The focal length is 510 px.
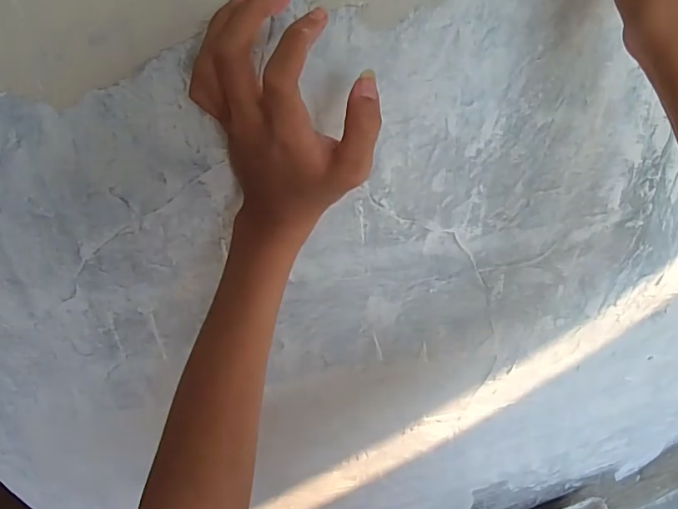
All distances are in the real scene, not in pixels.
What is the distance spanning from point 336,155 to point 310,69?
0.07 m

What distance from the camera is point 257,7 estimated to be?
235 mm

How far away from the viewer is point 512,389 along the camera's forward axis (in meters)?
0.57

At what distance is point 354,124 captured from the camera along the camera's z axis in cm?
26.9

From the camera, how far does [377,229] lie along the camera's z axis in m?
0.39

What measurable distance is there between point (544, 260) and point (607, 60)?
19.7 cm

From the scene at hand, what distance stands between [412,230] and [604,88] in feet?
0.61

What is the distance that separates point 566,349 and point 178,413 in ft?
1.47

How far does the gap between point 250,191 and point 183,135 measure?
0.06 meters

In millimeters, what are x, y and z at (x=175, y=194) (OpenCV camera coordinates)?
(-114, -40, 340)

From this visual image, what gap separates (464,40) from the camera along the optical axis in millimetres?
303

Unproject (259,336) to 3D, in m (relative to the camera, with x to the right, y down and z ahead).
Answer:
(-0.048, 0.048, 0.299)

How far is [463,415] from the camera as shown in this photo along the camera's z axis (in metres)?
0.59

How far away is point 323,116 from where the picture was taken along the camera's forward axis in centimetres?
32.3

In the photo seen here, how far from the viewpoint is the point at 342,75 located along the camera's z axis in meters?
0.30

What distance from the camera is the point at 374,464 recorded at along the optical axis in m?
0.64

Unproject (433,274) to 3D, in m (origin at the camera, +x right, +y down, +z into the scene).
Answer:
(0.080, 0.017, 0.432)
